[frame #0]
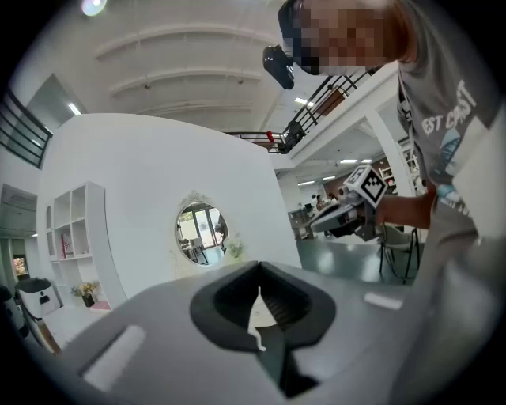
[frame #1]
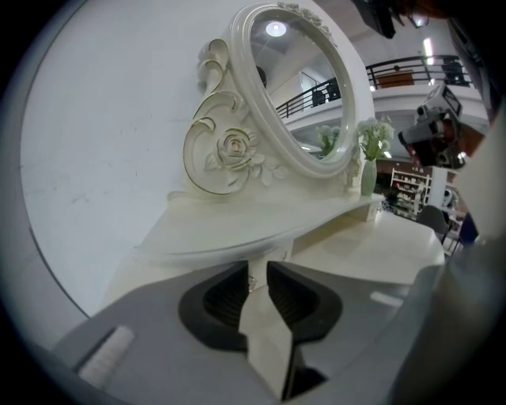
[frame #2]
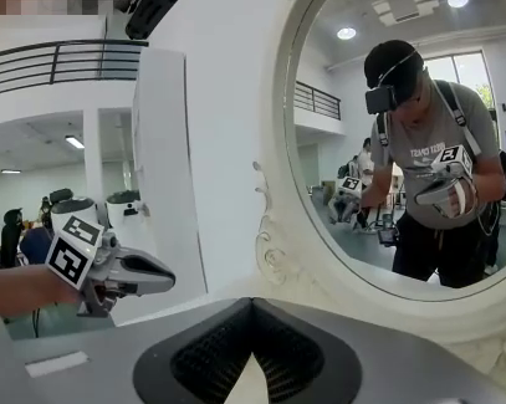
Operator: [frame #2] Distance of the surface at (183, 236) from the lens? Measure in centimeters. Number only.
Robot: 100.8
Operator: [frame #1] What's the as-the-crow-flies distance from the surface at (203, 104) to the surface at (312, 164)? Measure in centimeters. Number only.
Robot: 27.5
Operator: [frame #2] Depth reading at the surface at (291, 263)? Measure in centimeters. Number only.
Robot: 39.2
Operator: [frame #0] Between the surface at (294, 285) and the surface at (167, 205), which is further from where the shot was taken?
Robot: surface at (167, 205)
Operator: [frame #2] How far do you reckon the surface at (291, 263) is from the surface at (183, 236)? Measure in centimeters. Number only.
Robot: 77.9
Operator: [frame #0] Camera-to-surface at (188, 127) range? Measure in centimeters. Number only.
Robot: 108.0
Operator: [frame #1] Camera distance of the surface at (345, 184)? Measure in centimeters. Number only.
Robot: 42.2
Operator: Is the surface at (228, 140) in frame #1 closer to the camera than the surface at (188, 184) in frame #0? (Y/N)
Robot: Y
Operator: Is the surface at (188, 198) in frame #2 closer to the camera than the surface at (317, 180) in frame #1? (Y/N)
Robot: N
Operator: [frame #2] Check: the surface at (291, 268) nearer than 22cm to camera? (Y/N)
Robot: N
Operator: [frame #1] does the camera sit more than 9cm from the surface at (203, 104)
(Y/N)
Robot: Y
